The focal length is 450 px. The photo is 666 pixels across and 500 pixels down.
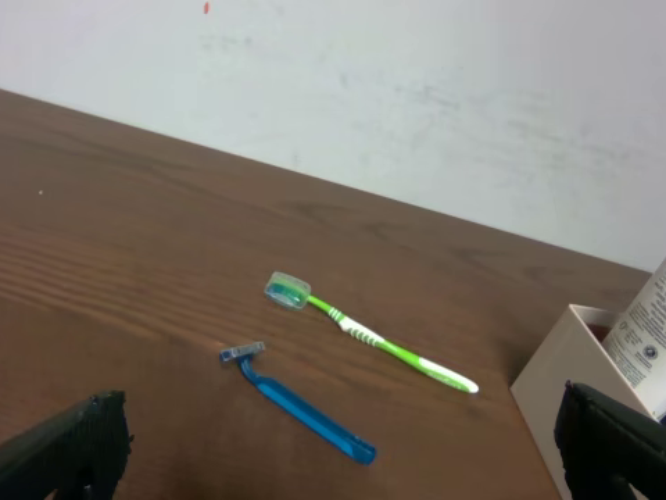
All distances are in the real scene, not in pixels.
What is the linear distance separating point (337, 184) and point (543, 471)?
0.415 metres

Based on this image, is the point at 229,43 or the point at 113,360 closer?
the point at 113,360

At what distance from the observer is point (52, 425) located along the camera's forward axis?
0.076m

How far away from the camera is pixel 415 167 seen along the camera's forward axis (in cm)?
59.6

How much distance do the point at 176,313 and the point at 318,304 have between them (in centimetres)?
11.3

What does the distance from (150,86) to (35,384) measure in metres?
0.421

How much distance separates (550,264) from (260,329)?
41.7cm

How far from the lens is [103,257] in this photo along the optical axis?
1.205ft

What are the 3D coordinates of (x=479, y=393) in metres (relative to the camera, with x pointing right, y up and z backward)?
(0.115, -0.113, -0.354)

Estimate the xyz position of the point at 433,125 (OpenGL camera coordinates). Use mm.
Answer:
(126, 156, -565)

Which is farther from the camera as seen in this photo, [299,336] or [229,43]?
[229,43]

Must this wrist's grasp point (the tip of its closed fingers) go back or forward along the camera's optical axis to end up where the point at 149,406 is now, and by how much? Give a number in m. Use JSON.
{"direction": "forward", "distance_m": 0.174}

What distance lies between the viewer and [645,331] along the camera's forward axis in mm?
260

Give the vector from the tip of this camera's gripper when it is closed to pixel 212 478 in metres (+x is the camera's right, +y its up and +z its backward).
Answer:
(-0.065, -0.090, -0.149)

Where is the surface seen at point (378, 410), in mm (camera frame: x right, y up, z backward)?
(31, -112, -313)

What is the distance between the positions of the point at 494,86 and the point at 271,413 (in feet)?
1.487

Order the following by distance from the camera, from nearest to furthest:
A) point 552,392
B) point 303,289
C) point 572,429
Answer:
1. point 572,429
2. point 552,392
3. point 303,289

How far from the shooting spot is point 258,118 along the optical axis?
0.577m

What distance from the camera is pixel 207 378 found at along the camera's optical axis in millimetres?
296

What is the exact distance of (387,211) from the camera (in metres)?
0.585

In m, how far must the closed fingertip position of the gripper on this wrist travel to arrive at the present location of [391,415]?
0.235

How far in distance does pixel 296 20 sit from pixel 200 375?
41.1cm

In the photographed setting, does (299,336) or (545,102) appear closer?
(299,336)

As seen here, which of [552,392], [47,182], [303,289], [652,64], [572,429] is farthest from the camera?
[652,64]

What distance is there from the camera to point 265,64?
54.2 cm

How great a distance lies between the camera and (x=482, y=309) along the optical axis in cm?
45.7

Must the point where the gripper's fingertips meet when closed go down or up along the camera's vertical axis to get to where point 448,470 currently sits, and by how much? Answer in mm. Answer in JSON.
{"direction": "down", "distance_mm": 108}
